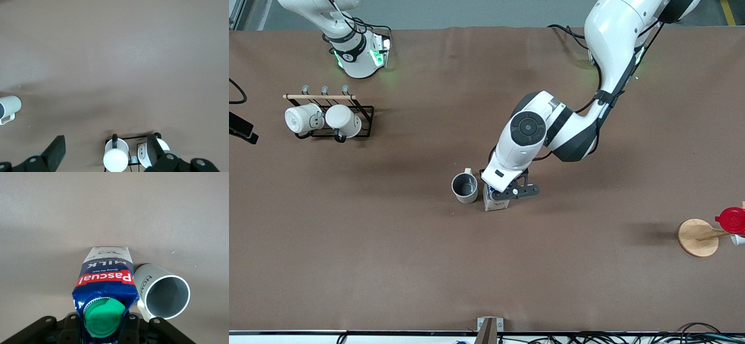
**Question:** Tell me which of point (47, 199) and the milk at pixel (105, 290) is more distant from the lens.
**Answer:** Point (47, 199)

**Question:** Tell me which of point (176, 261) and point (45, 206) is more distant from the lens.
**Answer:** Point (176, 261)

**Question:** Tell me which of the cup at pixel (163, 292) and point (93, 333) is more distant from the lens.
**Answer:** The cup at pixel (163, 292)

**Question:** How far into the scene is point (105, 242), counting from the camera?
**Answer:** 29.7 cm

